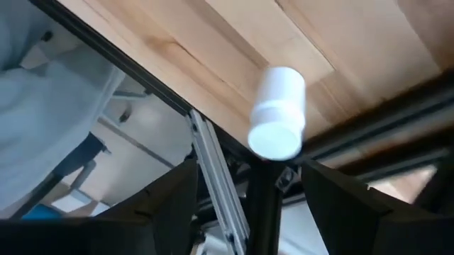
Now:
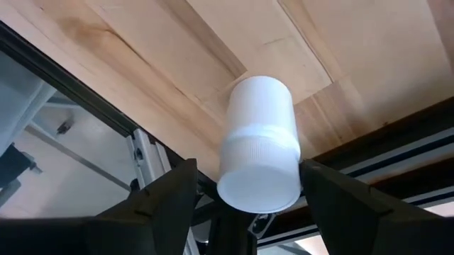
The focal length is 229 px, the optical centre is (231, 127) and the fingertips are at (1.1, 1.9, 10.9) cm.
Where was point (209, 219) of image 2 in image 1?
[247, 180]
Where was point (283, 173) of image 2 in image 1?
[290, 131]
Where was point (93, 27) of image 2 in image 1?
[164, 41]
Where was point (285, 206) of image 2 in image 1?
[292, 155]
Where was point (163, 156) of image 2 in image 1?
[211, 130]
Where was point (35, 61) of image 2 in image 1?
[127, 66]
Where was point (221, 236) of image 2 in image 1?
[254, 194]
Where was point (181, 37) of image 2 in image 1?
[222, 42]
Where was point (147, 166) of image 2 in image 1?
[201, 137]
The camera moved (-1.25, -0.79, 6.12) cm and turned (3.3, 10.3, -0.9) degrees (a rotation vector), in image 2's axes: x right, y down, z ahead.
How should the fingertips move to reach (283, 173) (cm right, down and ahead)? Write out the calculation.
In image 1: (290, 131)
Lens distortion: small
With the camera's turn undone = (290, 131) rotated by (-3.3, -10.3, 0.9) degrees = (248, 145)
Parallax in x = 248 − 283 = -35 px
Pixels from centre = 248 − 231 = 17 px
Depth = (focal length × move right − pixels from centre × move ahead) / parallax = (229 × (-1.25) − 17 × 6.12) / (-35) = (-286.25 − 104.04) / (-35) = -390.29 / (-35) = 11.2 cm
Right of the camera = (x − centre x) × depth / focal length = (283 − 231) × 11.2 / 229 = 2.5 cm
Down from the camera = (y − centre y) × depth / focal length = (173 − 127) × 11.2 / 229 = 2.2 cm
From the fingertips = (right, down, depth) − fingertips = (2.5, 2.2, 11.2) − (1.1, 1.9, 10.9) = (1.4, 0.3, 0.3) cm
Between the fingers? yes
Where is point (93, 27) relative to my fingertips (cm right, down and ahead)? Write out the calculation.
In image 1: (164, 41)
Lens distortion: small
With the camera's turn undone = (164, 41) rotated by (-3.3, -10.3, 0.9) degrees = (120, 49)
Parallax in x = 120 − 93 = 27 px
Pixels from centre = 120 − 231 = -111 px
Depth = (focal length × move right − pixels from centre × move ahead) / parallax = (229 × (-1.25) − (-111) × 6.12) / 27 = (-286.25 − (-679.32)) / 27 = 393.07 / 27 = 14.6 cm
Right of the camera ≈ -8.9 cm
Down from the camera ≈ -6.5 cm
From the fingertips = (right, down, depth) − fingertips = (-8.9, -6.5, 14.6) − (1.1, 1.9, 10.9) = (-10.0, -8.4, 3.7) cm
Between the fingers? no
